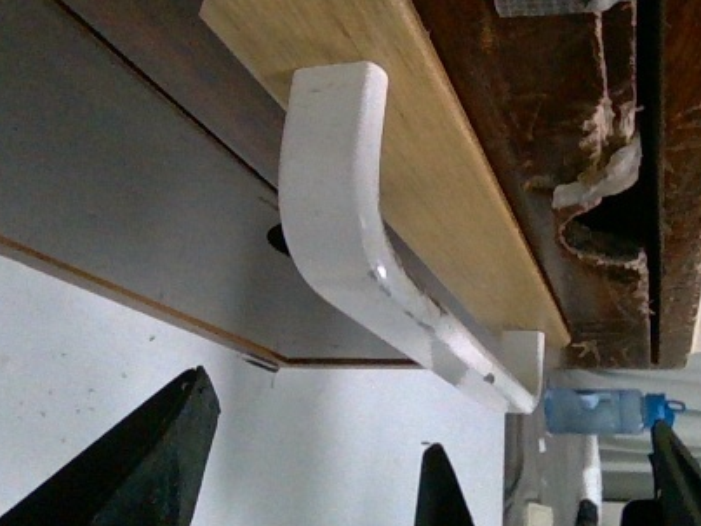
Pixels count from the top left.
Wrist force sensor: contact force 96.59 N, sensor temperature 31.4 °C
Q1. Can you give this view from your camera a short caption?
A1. Close-up of worn wooden furniture

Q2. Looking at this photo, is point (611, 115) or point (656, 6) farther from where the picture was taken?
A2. Point (611, 115) sits farther back.

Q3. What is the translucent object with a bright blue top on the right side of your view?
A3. A water bottle

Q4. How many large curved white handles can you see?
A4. One

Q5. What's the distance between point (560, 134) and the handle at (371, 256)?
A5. Estimated: 0.043 m.

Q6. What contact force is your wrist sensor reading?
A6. My wrist sensor reads a contact force of 96.59 N.

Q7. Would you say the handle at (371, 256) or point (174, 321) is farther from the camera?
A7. That would be point (174, 321).

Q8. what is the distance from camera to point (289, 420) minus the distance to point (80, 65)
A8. The gap is 0.287 m.

